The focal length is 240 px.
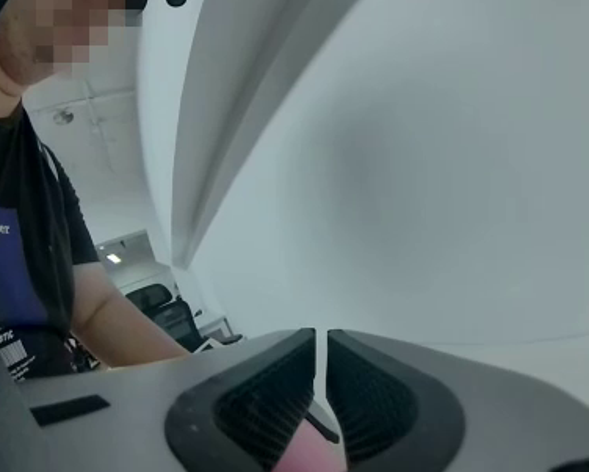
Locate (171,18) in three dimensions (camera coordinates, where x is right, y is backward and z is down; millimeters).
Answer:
(-364, -470, -606)

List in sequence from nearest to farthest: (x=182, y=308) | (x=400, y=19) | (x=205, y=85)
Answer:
1. (x=400, y=19)
2. (x=205, y=85)
3. (x=182, y=308)

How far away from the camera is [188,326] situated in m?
1.636

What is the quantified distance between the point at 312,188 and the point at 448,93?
12.60 inches

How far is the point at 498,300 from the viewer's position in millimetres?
258

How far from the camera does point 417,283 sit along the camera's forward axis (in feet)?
1.190

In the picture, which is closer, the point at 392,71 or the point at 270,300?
the point at 392,71

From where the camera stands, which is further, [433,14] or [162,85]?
[162,85]

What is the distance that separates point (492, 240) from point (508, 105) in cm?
16.7

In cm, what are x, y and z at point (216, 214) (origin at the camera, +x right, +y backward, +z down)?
(-38.3, -113.2, -10.5)

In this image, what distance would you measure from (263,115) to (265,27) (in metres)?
0.210

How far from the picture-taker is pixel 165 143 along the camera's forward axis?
2.909 ft

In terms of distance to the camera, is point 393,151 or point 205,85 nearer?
point 393,151

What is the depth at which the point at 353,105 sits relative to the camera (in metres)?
0.344

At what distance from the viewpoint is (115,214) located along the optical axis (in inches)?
118.68

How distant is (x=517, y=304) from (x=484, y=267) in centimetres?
7.2

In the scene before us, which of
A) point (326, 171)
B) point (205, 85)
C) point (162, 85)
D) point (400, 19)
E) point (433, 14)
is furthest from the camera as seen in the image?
point (162, 85)

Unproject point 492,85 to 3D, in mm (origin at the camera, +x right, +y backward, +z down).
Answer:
(223, -182, -167)

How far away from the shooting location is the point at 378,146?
337mm

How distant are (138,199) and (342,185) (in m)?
3.731

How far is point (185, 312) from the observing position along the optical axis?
168.5 cm

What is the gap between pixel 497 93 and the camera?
0.181 m

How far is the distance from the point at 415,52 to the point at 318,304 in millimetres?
601
